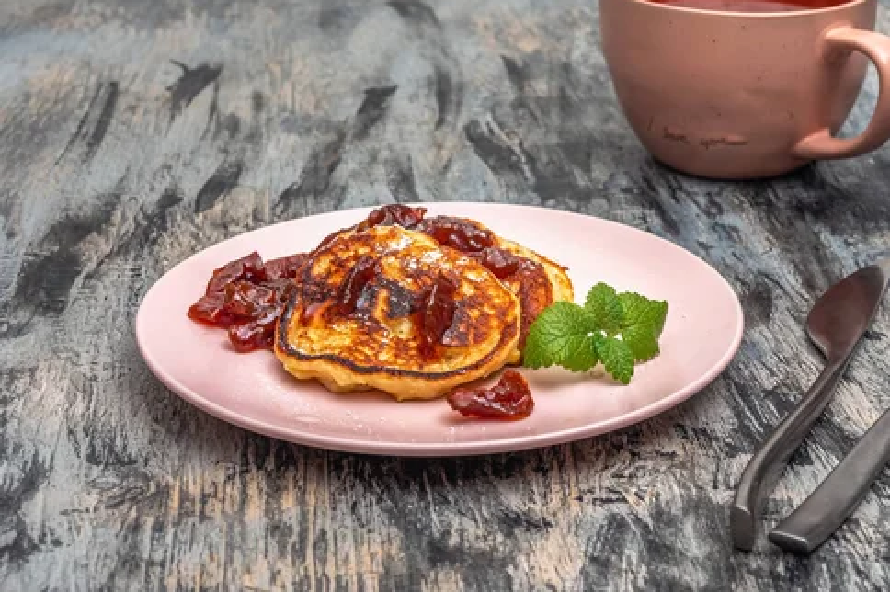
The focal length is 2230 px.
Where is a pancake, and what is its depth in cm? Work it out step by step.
Pixel: (396, 315)
Endpoints: (284, 311), (519, 320)
Apparent span = sqrt((519 - 284)^2 + (320 - 311)^2) = 235 px
Real span ≈ 7.3 cm
Depth = focal length * real span / apparent span = 2230 * 7.3 / 235 = 69.3 cm
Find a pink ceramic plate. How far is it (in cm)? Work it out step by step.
Pixel: (434, 420)
Endpoints: (148, 359), (738, 326)
Apparent span = sqrt((738 - 148)^2 + (359 - 326)^2) = 591 px
Real span ≈ 18.3 cm
Depth = focal length * real span / apparent span = 2230 * 18.3 / 591 = 69.1 cm
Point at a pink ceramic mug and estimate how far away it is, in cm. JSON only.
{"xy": [749, 59], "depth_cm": 85.2}
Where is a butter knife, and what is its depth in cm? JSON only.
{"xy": [835, 346], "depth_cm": 73.6}
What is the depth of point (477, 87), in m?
1.02
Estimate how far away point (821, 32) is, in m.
0.85
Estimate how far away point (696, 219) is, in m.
0.87
